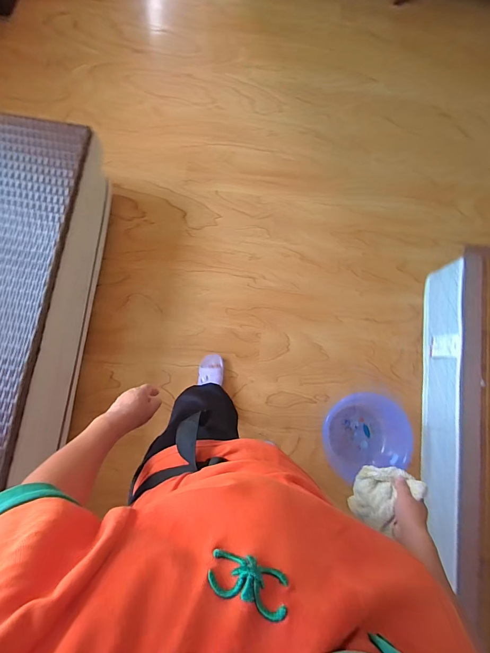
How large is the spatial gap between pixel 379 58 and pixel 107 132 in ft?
4.082

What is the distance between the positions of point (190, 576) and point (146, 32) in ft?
6.997

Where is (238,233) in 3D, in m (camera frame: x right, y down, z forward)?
(-0.028, -0.389, 1.377)

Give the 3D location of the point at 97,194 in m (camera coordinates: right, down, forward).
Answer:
(-0.517, -0.463, 1.157)

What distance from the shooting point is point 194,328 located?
1303mm

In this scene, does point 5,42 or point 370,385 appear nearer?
point 370,385

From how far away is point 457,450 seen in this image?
43.92 inches

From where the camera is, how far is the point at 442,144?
4.510 ft

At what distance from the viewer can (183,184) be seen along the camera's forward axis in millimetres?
1414

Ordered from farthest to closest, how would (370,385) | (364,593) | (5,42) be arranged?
(5,42) → (370,385) → (364,593)

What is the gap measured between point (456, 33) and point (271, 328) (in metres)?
1.624

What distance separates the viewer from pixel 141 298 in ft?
4.315

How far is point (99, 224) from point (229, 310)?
58.0 cm

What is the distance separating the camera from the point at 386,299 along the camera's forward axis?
1.370m

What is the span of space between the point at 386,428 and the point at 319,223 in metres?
0.880

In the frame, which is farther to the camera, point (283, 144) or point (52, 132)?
point (283, 144)

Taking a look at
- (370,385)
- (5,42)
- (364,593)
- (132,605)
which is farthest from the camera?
(5,42)

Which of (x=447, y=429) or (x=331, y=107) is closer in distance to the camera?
(x=447, y=429)

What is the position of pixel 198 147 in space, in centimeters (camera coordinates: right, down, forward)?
(-20.1, -77.6, 142.4)

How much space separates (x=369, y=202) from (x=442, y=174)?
347 mm

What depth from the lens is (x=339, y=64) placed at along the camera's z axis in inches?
59.69

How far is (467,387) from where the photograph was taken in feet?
3.780

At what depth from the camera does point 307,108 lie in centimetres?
144.6
